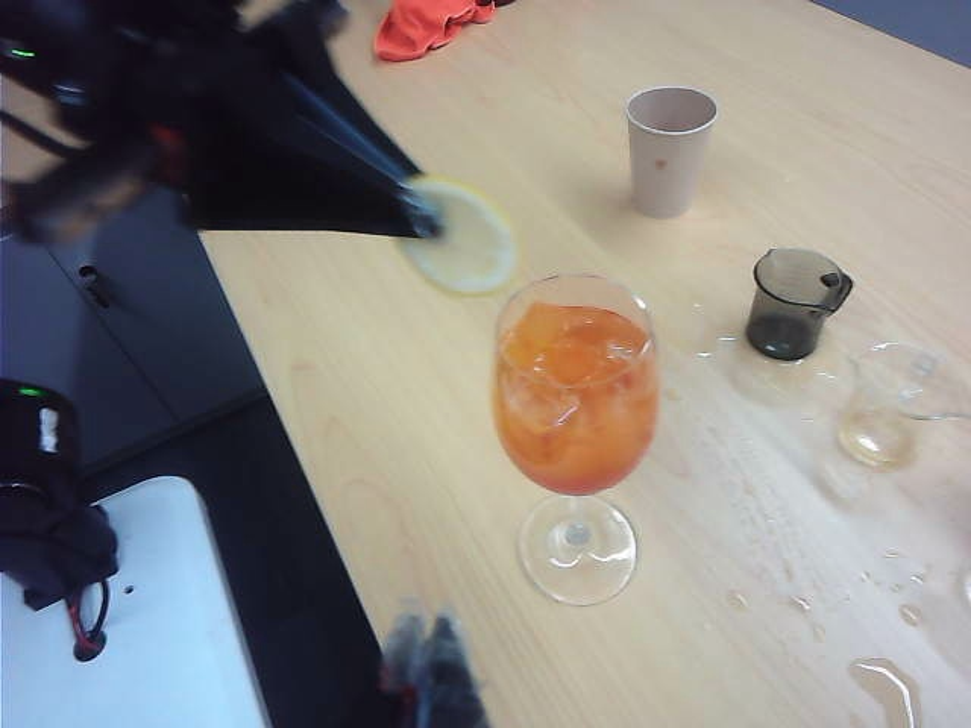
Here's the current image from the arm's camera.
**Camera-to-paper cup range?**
Around 22.4 inches.

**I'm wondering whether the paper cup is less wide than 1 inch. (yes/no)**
No.

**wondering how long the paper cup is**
Around 4.4 inches.

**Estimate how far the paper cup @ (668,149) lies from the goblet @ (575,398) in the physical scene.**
Around 14.3 inches.

